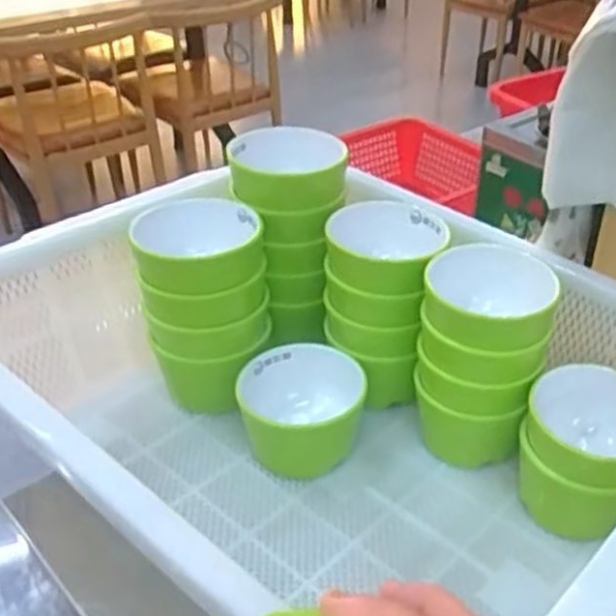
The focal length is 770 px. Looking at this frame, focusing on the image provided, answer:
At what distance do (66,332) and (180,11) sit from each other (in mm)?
1963

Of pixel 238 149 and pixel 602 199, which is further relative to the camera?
pixel 238 149

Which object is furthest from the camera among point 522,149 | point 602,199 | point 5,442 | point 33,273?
point 522,149

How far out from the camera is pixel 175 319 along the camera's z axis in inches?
26.67

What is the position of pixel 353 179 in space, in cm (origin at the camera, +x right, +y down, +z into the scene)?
(4.7, -12.6, 76.0)

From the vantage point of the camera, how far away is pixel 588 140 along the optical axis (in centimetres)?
59.2

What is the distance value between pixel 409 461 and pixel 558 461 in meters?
0.147

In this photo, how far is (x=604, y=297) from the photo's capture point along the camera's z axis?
2.047ft

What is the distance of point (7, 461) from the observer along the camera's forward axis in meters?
0.819

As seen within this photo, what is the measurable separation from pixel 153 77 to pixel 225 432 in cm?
234.5

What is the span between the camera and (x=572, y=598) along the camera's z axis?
37.9 cm

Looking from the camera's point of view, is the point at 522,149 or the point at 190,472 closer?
the point at 190,472

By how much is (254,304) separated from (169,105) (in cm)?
206.5

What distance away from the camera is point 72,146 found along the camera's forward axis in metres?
2.435

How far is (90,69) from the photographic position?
2790 millimetres

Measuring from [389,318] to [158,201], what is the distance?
0.811ft

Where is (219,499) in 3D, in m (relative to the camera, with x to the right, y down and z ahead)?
(-0.071, 0.160, 0.654)

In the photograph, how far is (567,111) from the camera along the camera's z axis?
574 millimetres

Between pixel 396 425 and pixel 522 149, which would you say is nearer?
pixel 396 425

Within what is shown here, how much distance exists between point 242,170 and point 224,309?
12.9 centimetres

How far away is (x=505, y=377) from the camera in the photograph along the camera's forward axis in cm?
59.6

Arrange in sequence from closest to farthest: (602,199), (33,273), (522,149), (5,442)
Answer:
(602,199), (33,273), (5,442), (522,149)

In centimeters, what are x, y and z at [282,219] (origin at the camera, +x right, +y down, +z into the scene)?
(-2.0, -8.0, 70.6)
